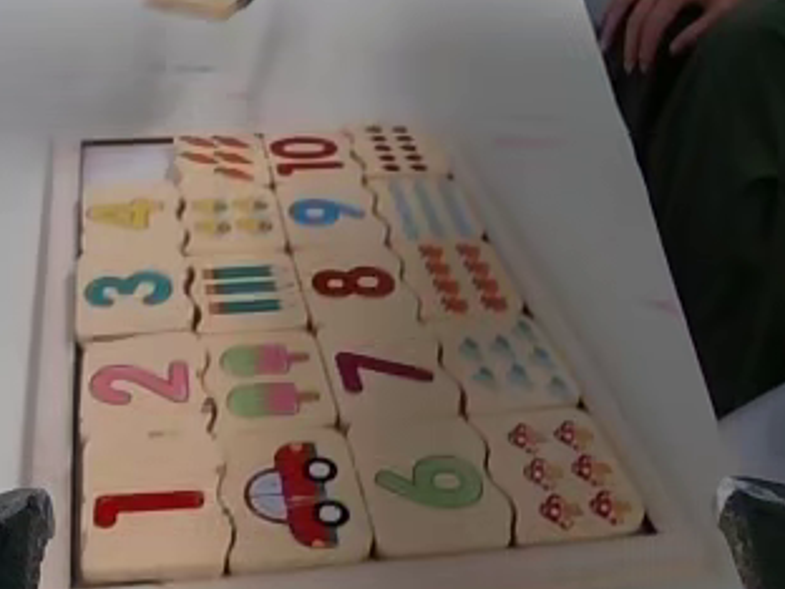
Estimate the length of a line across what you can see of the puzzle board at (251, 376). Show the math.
Actual span ≈ 13.1 cm
Edge pixels: (34, 394), (583, 349)
Span in the image = √((583 − 34)² + (394 − 349)²) = 551 px
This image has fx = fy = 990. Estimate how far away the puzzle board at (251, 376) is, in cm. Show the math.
Distance = focal length × actual span / span in the image = 990 × 13.1 / 551 = 23.5 cm
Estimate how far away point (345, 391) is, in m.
0.222
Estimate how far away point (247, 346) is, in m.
0.234
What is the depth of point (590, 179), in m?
0.315
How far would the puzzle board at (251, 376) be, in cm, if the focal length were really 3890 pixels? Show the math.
Distance = focal length × actual span / span in the image = 3890 × 13.1 / 551 = 92.5 cm
